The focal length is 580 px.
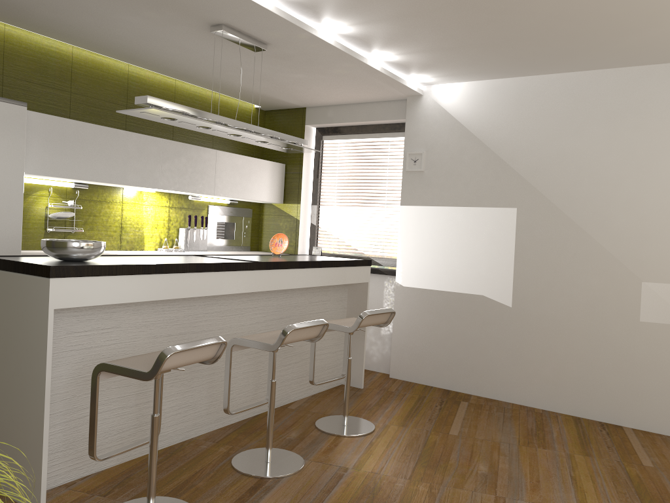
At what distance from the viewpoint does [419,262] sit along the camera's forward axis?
539cm

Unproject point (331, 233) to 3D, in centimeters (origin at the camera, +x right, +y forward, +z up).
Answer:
(-4, 629, 20)

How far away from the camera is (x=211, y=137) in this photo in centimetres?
585

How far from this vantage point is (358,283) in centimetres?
511

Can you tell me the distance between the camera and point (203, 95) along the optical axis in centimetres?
572

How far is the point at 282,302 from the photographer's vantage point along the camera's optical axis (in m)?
4.39

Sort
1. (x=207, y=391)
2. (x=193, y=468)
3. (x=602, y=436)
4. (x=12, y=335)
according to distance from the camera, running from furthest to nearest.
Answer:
(x=602, y=436), (x=207, y=391), (x=193, y=468), (x=12, y=335)

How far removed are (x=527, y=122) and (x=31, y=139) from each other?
3804 millimetres

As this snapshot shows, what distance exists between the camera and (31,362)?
2681mm

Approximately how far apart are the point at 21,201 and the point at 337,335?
8.71 ft

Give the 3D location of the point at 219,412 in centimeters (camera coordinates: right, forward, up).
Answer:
(-77, 389, -108)

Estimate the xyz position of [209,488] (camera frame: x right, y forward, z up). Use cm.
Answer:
(-65, 300, -123)

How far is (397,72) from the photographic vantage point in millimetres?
4971

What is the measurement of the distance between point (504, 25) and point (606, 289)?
2.17 m

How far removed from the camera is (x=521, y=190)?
4880 mm

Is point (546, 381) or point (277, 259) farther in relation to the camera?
point (546, 381)

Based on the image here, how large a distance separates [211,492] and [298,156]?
4.02 m

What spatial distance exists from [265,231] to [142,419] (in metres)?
3.40

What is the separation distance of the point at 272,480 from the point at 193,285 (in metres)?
1.16

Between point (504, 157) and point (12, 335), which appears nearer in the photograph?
point (12, 335)

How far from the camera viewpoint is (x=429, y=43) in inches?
165

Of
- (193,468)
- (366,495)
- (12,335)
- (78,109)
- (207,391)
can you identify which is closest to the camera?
(12,335)

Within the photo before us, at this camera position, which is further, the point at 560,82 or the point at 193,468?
the point at 560,82
